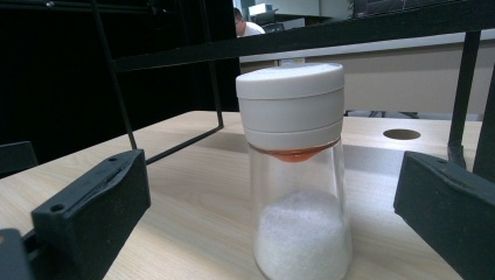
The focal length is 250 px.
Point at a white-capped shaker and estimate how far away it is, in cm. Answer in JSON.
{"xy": [299, 175], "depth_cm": 13.1}
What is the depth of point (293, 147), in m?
0.12
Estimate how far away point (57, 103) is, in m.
1.10
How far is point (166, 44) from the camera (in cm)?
155.7
